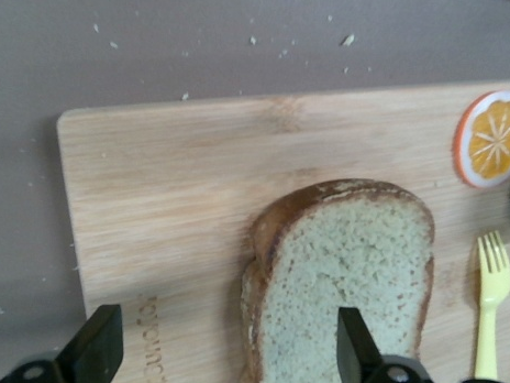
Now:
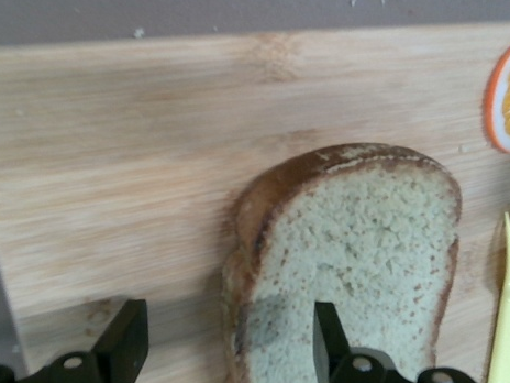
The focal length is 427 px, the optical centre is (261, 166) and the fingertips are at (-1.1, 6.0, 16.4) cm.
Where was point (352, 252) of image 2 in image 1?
[344, 264]
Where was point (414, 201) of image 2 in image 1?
[394, 225]
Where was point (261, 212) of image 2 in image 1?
[273, 231]
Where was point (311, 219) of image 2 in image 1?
[311, 237]
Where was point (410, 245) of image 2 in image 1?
[392, 261]
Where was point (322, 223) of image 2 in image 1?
[320, 241]
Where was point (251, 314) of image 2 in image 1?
[265, 311]
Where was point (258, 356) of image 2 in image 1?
[270, 346]
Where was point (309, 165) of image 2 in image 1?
[310, 195]
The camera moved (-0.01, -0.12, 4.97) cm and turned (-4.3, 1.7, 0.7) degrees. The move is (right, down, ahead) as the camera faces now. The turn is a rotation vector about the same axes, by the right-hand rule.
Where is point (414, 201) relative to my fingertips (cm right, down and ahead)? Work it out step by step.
Match in image 1: (394, 225)
Lens distortion: small
With the camera's turn undone = (394, 225) rotated by (4.3, -1.7, -0.7) degrees = (380, 191)
Parallax in x = 380 - 414 = -34 px
Pixels from centre = 380 - 261 = 119 px
Depth = (focal length * move right - pixels from centre * move ahead) / parallax = (427 * (-0.01) - 119 * 4.97) / (-34) = (-4.27 - 591.43) / (-34) = -595.7 / (-34) = 17.5 cm
Right of the camera = (x - centre x) * depth / focal length = (414 - 261) * 17.5 / 427 = 6.3 cm
Down from the camera = (y - centre y) * depth / focal length = (201 - 166) * 17.5 / 427 = 1.4 cm
From the fingertips = (right, down, depth) - fingertips = (6.3, 1.4, 17.5) - (-1.1, 6.0, 16.4) = (7.4, -4.6, 1.1) cm
Between the fingers? no
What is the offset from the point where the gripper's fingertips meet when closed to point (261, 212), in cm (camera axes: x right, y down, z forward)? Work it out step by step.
Match in image 1: (273, 231)
Lens distortion: small
With the camera's turn undone = (273, 231) rotated by (4.3, -1.7, -0.7) degrees = (261, 198)
Parallax in y = 198 - 212 = -14 px
Pixels from centre = 198 - 166 = 32 px
Depth = (focal length * move down - pixels from centre * move ahead) / parallax = (427 * (-0.12) - 32 * 4.97) / (-14) = (-51.24 - 159.04) / (-14) = -210.28 / (-14) = 15.0 cm
Right of the camera = (x - centre x) * depth / focal length = (261 - 261) * 15.0 / 427 = 0.0 cm
Down from the camera = (y - centre y) * depth / focal length = (212 - 166) * 15.0 / 427 = 1.6 cm
From the fingertips = (right, down, depth) - fingertips = (0.0, 1.6, 15.0) - (-1.1, 6.0, 16.4) = (1.1, -4.4, -1.4) cm
Between the fingers? no
